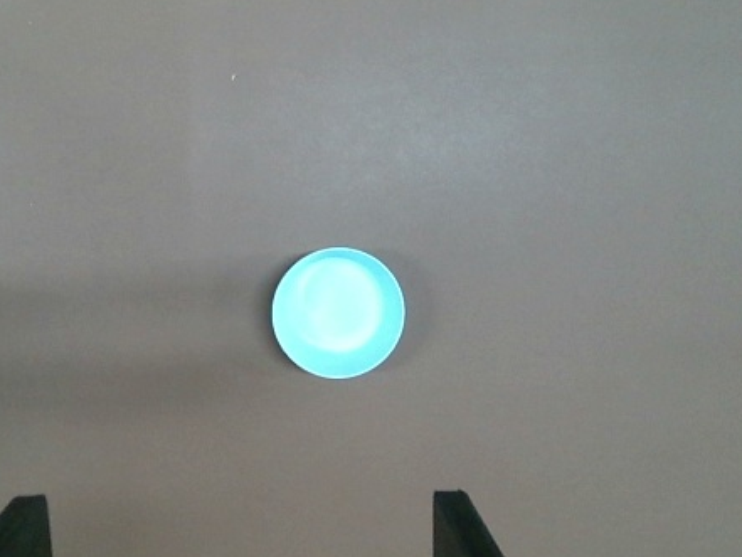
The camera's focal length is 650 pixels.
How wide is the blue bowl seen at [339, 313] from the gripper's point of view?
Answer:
Best guess: 12.3 cm.
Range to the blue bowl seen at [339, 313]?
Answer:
The blue bowl seen at [339, 313] sits about 61.0 cm away.
